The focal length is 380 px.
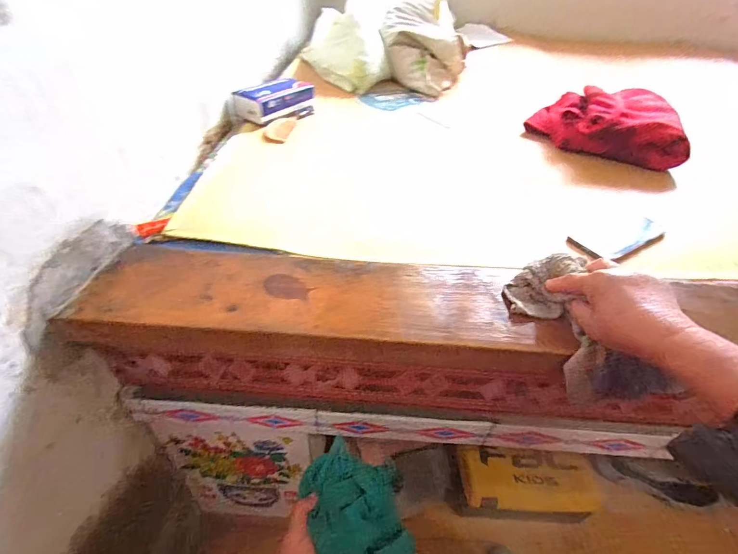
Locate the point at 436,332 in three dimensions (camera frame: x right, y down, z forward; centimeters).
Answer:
(7.2, 5.9, 40.4)

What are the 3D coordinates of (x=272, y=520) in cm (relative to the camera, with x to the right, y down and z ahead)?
(-22.3, 56.2, 87.7)

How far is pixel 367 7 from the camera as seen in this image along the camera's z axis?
125.5cm

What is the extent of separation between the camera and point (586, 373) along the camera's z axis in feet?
1.25

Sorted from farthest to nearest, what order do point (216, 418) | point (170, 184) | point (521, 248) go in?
point (521, 248) → point (170, 184) → point (216, 418)

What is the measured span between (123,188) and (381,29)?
3.402 ft

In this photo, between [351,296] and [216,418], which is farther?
[216,418]

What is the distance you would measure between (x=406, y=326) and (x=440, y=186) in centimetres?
52.6

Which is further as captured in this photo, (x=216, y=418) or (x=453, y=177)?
(x=453, y=177)

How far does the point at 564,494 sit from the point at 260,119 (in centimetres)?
108.8

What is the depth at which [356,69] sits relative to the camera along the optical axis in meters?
1.08

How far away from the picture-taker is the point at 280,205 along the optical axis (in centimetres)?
70.5

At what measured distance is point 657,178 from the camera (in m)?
0.76

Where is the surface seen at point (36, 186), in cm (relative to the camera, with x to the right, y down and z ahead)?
(-33.3, -9.0, 38.0)

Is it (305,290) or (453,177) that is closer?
(305,290)

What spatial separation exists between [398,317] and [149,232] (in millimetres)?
380

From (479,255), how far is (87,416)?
683 millimetres

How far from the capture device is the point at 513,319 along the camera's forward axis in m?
0.42

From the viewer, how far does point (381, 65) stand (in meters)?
1.13

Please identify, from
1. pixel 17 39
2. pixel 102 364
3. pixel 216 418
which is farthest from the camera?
pixel 216 418

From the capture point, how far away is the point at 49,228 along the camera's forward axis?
0.40 m

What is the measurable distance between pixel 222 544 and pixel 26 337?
27.30 inches

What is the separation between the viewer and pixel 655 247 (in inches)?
23.30
